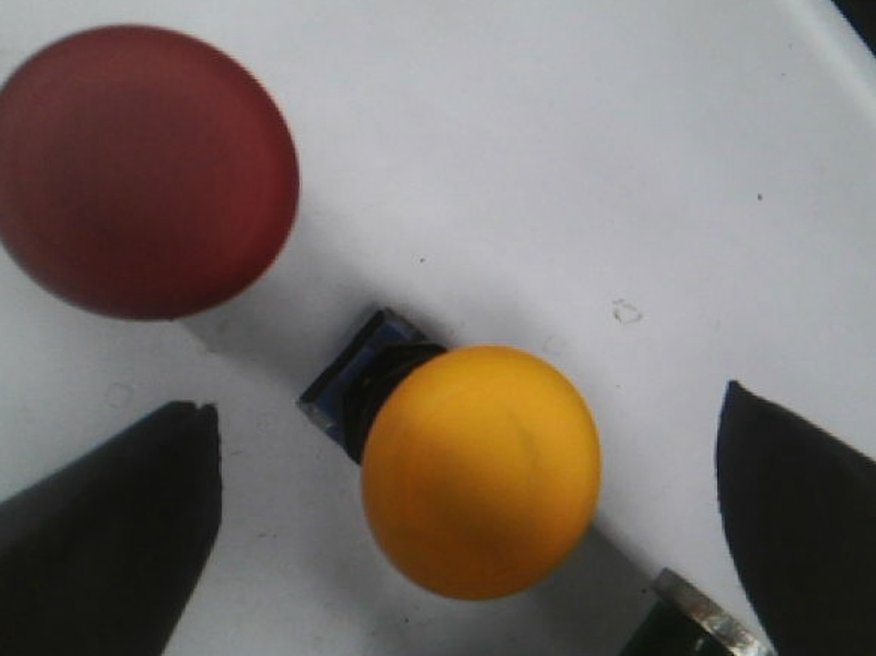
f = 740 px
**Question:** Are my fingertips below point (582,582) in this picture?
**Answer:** No.

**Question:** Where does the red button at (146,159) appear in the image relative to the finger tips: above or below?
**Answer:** In the image, the red button at (146,159) is above the finger tips.

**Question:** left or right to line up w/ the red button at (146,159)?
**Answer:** Left, judging by the image.

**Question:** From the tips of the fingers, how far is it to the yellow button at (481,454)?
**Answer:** Estimated at 1.0 cm.

